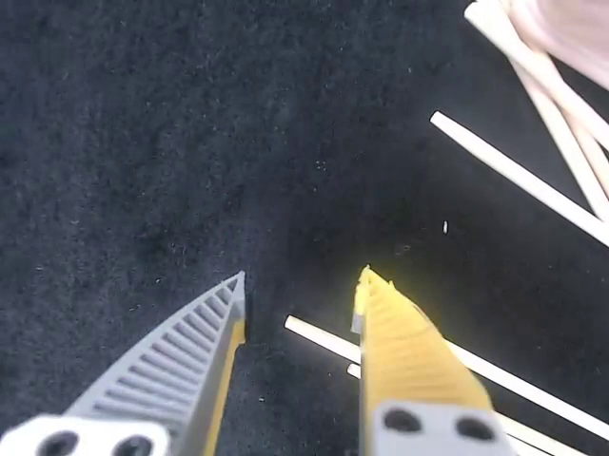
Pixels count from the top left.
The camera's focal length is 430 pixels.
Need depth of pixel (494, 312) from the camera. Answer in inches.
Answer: about 6.5 inches
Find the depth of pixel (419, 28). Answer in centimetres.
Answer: about 14.8 centimetres
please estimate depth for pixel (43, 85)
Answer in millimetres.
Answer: about 146 millimetres
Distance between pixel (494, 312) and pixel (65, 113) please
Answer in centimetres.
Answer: about 17.0 centimetres
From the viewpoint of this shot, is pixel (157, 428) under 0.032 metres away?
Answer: no
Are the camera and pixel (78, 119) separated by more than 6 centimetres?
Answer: yes
